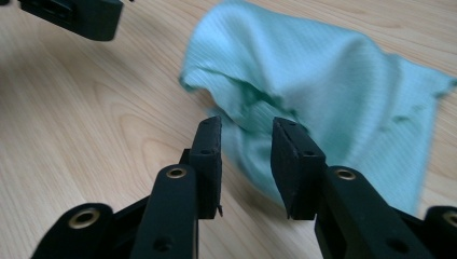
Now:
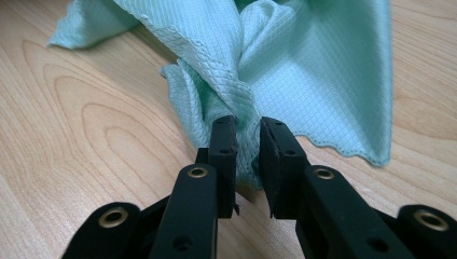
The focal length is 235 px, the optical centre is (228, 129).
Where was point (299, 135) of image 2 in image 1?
hidden
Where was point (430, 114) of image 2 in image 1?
out of view
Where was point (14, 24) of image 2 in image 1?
[88, 68]
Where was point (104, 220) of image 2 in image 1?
on the gripper
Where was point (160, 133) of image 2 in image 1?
hidden
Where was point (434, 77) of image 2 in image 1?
out of view
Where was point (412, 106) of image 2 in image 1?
[442, 150]
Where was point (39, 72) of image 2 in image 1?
[107, 110]
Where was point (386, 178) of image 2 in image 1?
hidden
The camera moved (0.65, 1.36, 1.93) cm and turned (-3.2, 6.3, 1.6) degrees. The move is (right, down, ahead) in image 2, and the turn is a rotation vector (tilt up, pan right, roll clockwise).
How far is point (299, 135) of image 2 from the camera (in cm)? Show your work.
Same point in image 1: hidden, so can't triangulate
Depth: about 10.3 cm
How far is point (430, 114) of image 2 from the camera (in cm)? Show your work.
Same point in image 1: out of view, so can't triangulate
Depth: about 12.7 cm
